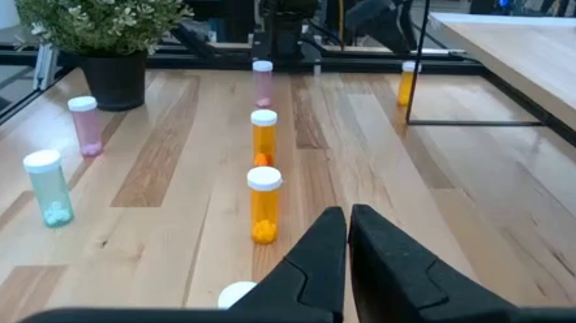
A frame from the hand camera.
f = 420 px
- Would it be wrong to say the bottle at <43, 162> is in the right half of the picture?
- yes
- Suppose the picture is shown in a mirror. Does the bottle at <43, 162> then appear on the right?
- yes
